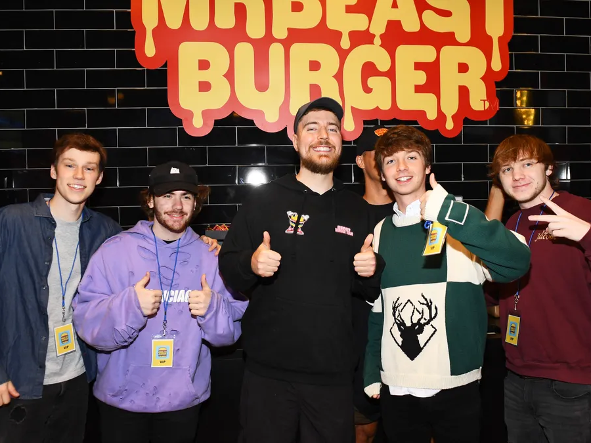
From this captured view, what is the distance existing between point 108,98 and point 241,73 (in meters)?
0.83

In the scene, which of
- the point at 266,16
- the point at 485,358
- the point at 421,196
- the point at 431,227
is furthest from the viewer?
the point at 266,16

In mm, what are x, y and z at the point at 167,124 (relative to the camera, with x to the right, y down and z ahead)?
(-778, -594, 3033)

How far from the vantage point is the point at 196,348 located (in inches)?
77.7

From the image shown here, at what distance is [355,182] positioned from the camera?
3.09 metres

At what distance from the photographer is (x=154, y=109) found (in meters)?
3.03

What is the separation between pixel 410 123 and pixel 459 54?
533mm

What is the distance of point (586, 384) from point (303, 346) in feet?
3.47

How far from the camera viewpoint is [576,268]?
1.82 metres

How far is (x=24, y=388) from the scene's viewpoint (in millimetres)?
1977

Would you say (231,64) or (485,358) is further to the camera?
(231,64)

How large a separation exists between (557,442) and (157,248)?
170 cm

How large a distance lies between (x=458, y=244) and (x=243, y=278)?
0.82 m

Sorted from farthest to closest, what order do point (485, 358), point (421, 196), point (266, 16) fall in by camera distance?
point (266, 16), point (485, 358), point (421, 196)

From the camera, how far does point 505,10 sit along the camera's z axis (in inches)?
122

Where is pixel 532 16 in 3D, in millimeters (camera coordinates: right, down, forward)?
(1540, -1337, 3116)

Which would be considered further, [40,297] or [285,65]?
[285,65]

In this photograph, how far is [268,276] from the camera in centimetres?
175

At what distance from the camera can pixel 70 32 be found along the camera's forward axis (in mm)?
3023

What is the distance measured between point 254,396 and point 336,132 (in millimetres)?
1066

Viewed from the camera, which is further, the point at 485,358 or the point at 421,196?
the point at 485,358

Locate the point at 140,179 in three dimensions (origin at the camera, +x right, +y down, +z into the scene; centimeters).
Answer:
(-95, -26, 305)

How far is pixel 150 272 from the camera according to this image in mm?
2002
